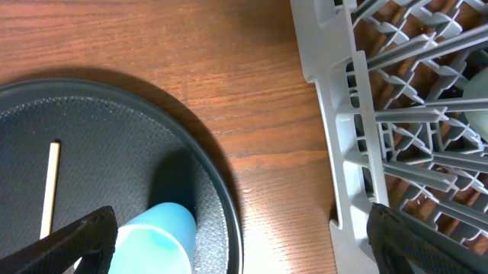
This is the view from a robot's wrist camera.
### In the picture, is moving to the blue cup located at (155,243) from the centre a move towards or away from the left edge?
towards

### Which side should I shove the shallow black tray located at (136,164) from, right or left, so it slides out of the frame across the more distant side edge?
left

